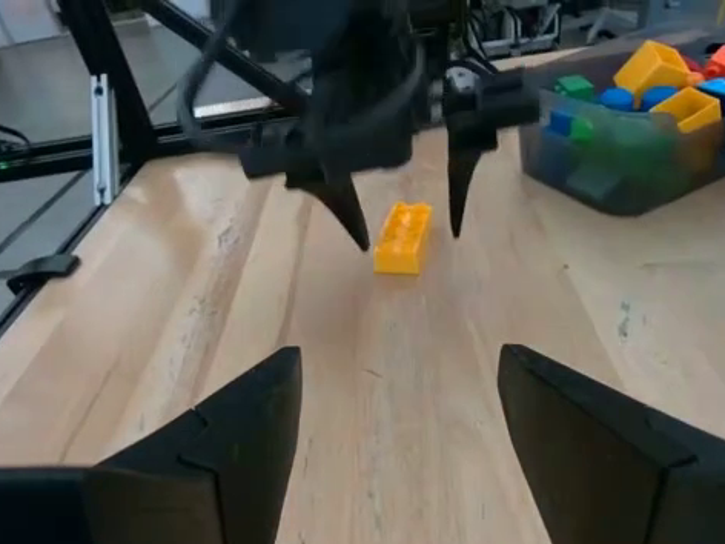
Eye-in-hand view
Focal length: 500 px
Please report the distance between the fingertips and the yellow brick at <398, 258>.
Answer:
0.247 metres
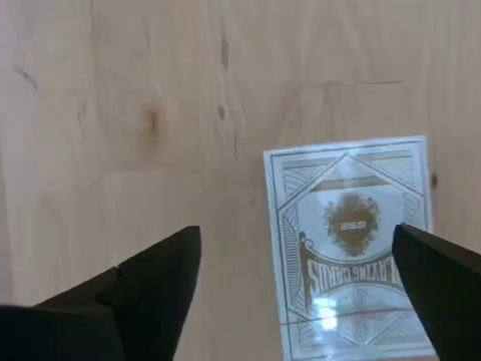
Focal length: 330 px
Please report the distance between the fingertips and the white card deck at <349, 187>.
Answer:
0.050 metres
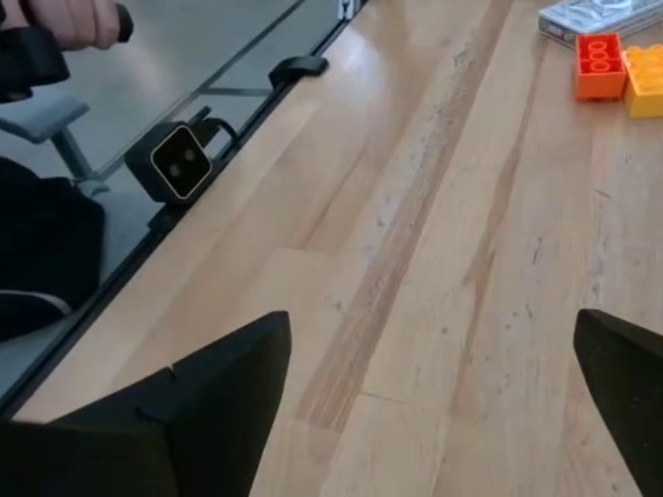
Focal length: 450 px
Please report the distance between the fingertips and the orange brick at <600, 71>.
Answer:
0.302 metres
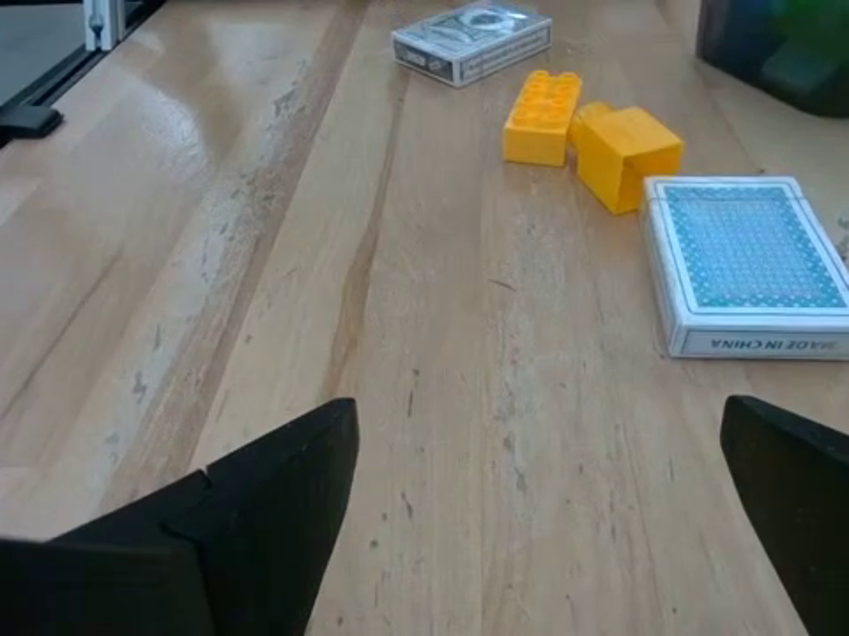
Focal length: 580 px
Please report the distance between the fingertips and the yellow brick at <538, 122>.
Answer:
0.217 metres
